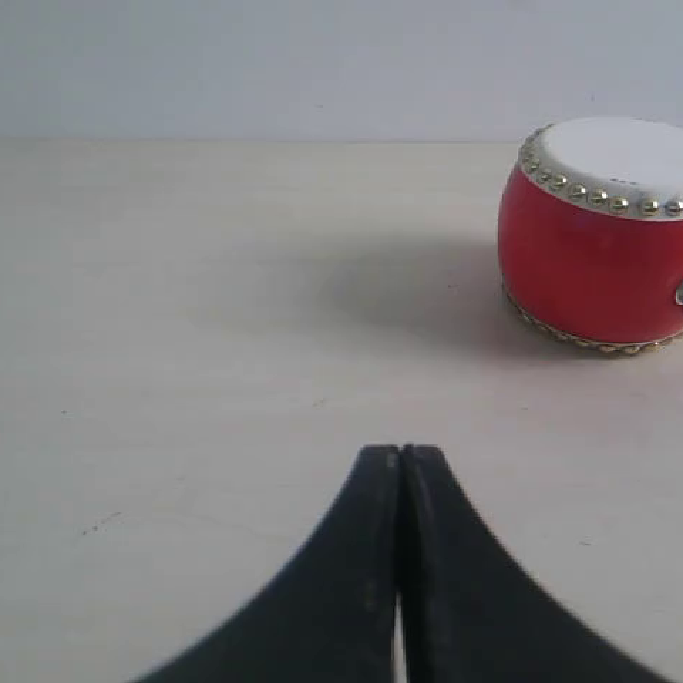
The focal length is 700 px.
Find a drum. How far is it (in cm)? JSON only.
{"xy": [616, 235], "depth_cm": 35.6}
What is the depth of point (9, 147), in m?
0.628
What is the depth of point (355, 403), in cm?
37.4
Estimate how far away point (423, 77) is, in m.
0.617
